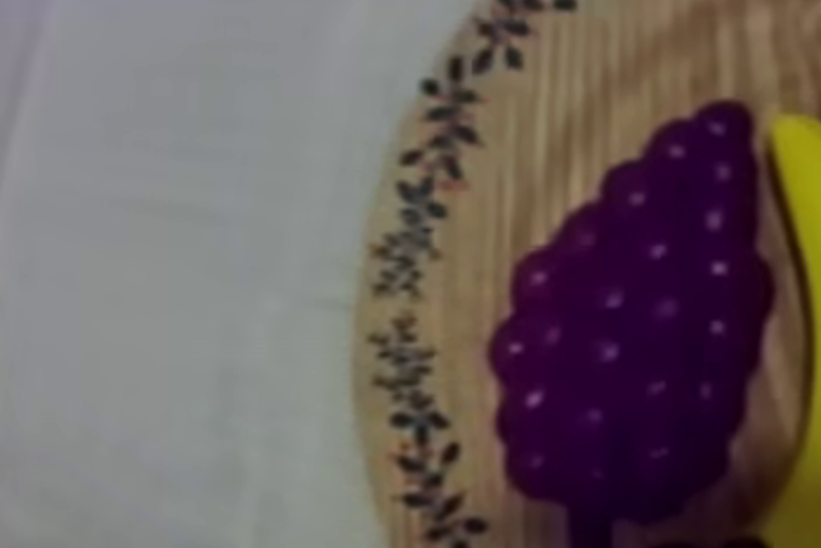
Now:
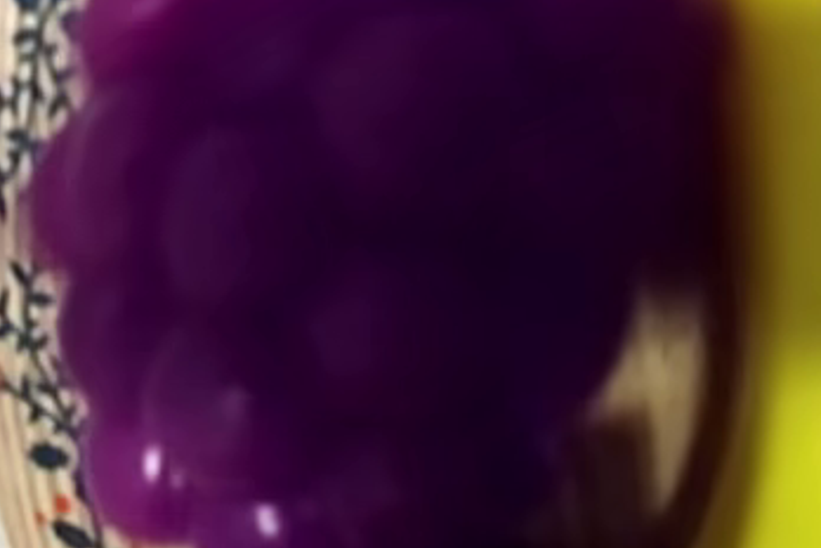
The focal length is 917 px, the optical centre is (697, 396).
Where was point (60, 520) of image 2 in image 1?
[402, 456]
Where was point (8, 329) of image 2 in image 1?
[387, 353]
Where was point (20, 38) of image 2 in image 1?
[401, 212]
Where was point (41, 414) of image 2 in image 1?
[401, 397]
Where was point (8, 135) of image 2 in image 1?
[397, 259]
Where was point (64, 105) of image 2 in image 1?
[426, 244]
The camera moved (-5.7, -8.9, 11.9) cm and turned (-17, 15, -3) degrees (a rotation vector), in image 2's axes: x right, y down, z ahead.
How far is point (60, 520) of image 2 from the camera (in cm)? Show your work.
In image 1: (402, 456)
Lens distortion: too large to triangulate
Estimated depth ≈ 12.6 cm
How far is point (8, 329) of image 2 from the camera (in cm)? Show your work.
In image 1: (387, 353)
Lens distortion: too large to triangulate
Estimated depth ≈ 11.5 cm
